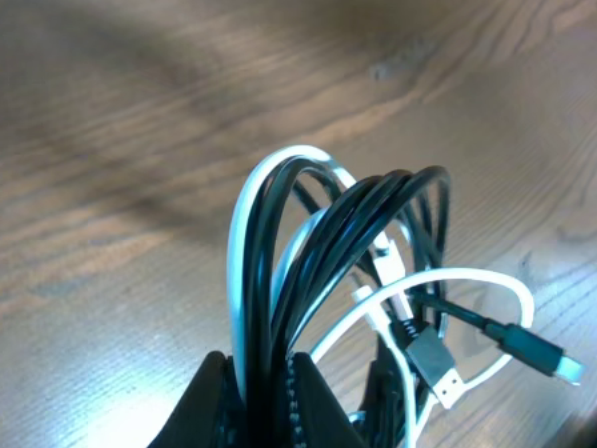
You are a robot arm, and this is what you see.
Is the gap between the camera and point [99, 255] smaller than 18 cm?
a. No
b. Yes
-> a
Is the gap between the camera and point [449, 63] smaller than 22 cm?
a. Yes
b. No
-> b
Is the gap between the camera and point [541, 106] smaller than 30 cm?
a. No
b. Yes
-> a
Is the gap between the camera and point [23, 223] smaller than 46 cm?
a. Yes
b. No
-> a
